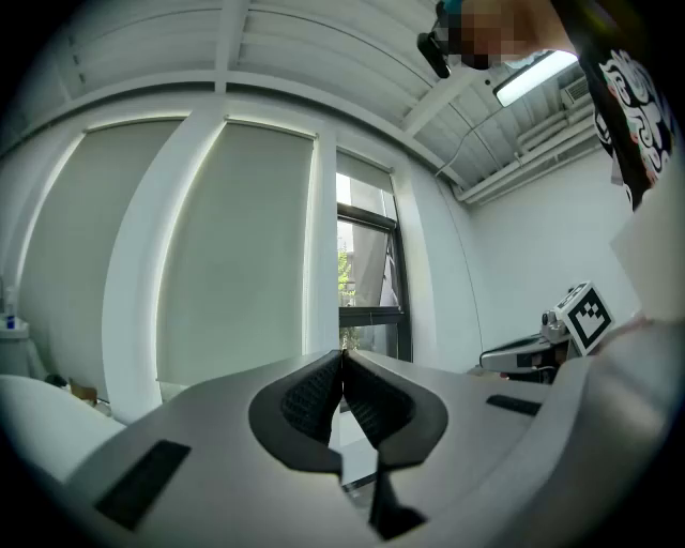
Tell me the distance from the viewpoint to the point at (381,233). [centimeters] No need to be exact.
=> Approximately 156 centimeters
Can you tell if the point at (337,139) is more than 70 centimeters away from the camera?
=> Yes
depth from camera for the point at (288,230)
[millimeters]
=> Approximately 955 millimeters
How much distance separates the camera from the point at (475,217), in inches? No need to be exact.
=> Approximately 80 inches
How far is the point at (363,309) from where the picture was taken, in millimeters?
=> Approximately 1206 millimeters
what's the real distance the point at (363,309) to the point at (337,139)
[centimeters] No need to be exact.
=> Approximately 156 centimeters
